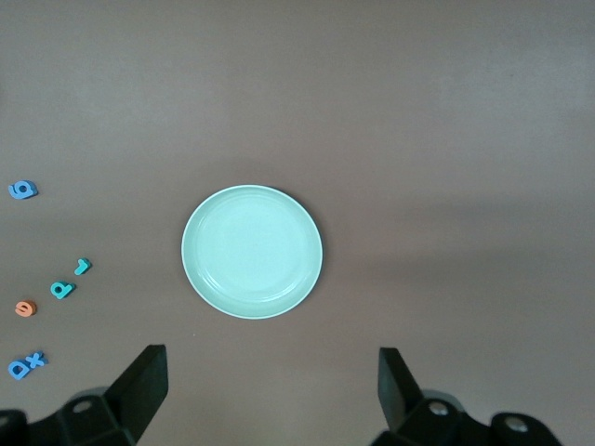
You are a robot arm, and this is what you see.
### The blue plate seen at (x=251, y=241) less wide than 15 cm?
No.

